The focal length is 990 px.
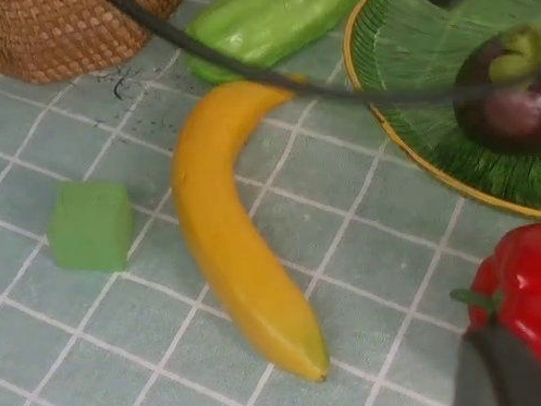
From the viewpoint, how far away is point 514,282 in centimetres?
42.1

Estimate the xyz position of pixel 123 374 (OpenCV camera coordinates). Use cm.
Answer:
(-7.1, 8.3, 47.7)

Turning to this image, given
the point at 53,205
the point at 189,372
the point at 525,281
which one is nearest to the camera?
the point at 525,281

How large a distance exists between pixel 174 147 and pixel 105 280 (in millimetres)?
92

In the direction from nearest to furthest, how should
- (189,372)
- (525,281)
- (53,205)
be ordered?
(525,281) < (189,372) < (53,205)

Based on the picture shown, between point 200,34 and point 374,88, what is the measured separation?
10.1cm

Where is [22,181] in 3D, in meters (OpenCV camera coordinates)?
(-0.141, -0.012, 0.552)

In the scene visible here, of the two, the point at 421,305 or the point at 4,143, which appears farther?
the point at 4,143

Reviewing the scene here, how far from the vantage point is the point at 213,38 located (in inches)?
21.75

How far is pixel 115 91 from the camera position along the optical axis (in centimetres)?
58.6

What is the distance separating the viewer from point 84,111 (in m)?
0.578

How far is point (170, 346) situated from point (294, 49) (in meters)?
0.197

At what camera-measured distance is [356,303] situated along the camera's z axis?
49.2 cm

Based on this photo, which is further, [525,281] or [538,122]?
[538,122]

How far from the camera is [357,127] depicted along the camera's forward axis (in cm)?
55.6

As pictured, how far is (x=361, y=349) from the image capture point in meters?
0.478

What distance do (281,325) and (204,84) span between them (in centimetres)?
18.4

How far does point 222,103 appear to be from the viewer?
53.6cm

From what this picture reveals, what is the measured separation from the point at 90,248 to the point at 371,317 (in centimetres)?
14.3

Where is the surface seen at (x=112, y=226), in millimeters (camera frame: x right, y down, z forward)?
(-79, 12, 490)

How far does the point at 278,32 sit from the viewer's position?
0.563 metres

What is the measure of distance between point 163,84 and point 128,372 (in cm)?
18.8

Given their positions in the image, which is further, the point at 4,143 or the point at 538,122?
the point at 4,143
